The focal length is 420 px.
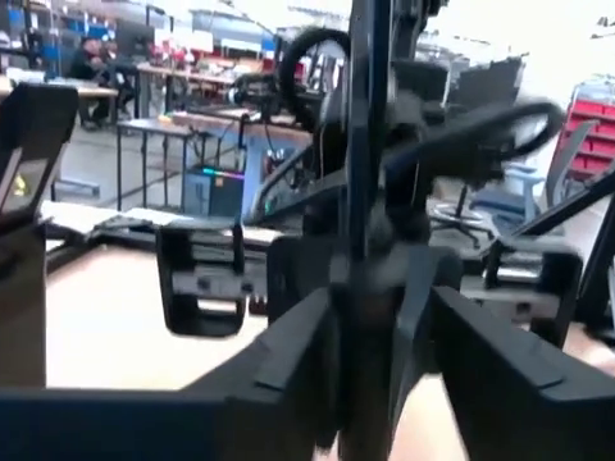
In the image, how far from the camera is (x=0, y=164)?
21.7 centimetres

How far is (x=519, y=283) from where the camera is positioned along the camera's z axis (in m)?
0.174

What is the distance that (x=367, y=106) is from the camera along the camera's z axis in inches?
3.88

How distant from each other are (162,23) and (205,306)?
5184 millimetres

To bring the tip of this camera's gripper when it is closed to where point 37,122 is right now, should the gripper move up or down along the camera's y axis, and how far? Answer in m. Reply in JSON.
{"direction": "up", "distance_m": 0.074}

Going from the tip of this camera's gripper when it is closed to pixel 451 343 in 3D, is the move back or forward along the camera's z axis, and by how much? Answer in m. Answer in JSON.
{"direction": "back", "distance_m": 0.020}

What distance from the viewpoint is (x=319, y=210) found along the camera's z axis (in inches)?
7.25

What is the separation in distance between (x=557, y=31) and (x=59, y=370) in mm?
4747

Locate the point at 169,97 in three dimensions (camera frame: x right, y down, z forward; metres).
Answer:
(-1.490, -1.451, 4.714)

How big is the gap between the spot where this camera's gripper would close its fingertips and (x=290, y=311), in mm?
32

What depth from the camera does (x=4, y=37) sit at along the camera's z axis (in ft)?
11.987

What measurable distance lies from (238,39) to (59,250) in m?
4.572

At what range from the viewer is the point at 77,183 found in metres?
3.459

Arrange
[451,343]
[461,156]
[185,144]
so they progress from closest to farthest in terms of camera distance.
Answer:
[451,343], [461,156], [185,144]

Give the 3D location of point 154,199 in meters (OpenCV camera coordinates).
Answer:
(-1.112, -0.230, 3.173)

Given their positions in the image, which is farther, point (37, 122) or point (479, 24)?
point (479, 24)

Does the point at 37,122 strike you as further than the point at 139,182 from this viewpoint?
No

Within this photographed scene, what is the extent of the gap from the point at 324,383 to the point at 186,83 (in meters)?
5.044

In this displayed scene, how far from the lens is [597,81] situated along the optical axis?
3820 mm

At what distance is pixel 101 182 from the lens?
3.481 m

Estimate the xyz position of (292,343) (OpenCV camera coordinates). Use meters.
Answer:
(-0.002, 0.020, 0.072)

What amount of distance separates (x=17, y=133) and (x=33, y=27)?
468.7 cm

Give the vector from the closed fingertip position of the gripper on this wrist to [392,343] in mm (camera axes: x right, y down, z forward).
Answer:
(4, 13, 12)

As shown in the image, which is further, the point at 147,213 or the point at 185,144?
the point at 185,144

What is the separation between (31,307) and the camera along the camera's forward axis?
0.274 metres

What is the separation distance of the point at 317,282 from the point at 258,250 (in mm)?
45

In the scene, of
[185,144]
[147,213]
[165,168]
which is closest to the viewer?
[147,213]
